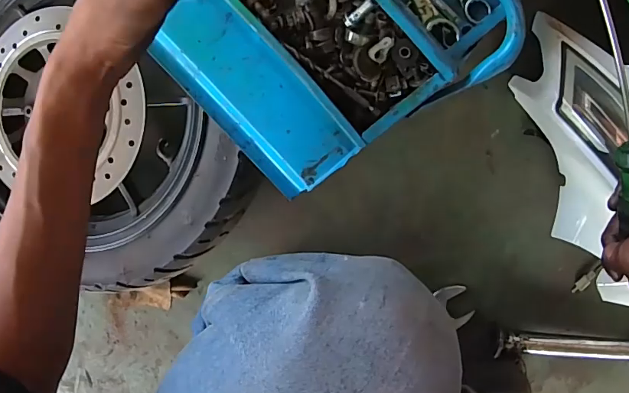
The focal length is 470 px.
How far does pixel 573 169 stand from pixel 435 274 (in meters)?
0.21

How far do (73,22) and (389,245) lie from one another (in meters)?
0.43

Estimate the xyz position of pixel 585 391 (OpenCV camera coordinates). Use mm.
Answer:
(427, 289, 595)

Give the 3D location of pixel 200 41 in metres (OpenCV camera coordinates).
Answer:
(-0.097, -0.136, 0.390)

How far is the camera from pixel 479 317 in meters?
0.56

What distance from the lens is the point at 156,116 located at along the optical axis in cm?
50.9

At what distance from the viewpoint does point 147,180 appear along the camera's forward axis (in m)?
0.51

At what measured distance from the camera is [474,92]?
1.665 feet

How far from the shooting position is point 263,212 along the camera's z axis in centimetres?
55.8

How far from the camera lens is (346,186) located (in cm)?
55.3

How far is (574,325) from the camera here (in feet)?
1.94

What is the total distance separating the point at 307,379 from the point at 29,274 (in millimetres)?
211

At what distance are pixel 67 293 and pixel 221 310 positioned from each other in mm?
159

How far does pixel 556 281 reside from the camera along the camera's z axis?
1.851 feet

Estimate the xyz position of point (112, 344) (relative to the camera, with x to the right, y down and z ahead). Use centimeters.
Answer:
(-28.6, 21.4, 61.2)

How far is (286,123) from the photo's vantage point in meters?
0.41
